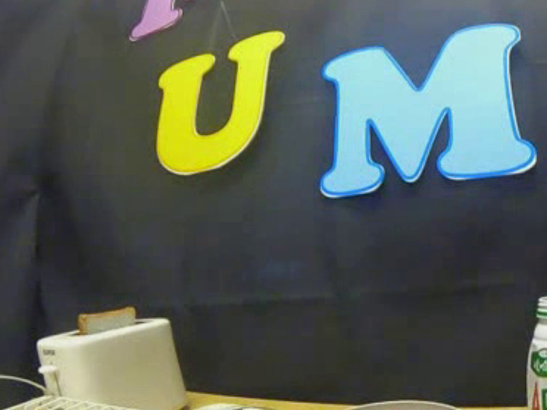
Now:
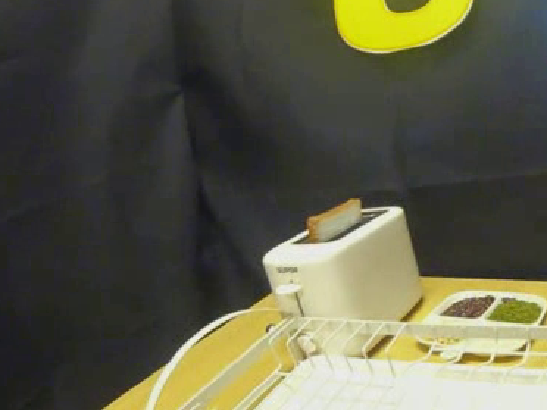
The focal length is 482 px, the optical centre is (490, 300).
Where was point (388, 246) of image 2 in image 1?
[149, 350]
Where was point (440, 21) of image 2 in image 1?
[230, 145]
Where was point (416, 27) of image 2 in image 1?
[212, 150]
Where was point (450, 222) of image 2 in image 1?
[222, 342]
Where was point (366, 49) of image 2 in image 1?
[173, 169]
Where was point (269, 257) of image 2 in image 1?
[42, 342]
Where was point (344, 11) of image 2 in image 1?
[164, 130]
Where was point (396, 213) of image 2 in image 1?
[161, 323]
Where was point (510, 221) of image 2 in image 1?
[272, 340]
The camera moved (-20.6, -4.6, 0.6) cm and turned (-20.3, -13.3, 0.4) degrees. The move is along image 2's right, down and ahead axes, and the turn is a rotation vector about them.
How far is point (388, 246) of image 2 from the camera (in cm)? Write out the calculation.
Match in image 1: (149, 350)
Lens distortion: too large to triangulate
Depth by eye ≈ 61.8 cm
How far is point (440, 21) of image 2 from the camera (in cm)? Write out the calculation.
Match in image 1: (230, 145)
Lens distortion: too large to triangulate
Depth by eye ≈ 62.0 cm
